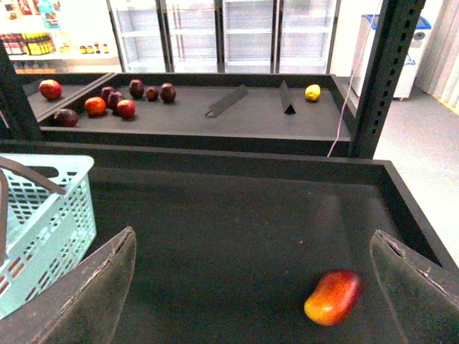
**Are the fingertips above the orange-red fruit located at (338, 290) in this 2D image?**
Yes

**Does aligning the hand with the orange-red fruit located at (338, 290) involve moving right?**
Yes

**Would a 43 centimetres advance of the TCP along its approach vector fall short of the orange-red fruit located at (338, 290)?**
No

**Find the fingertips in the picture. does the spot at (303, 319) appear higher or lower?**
Lower

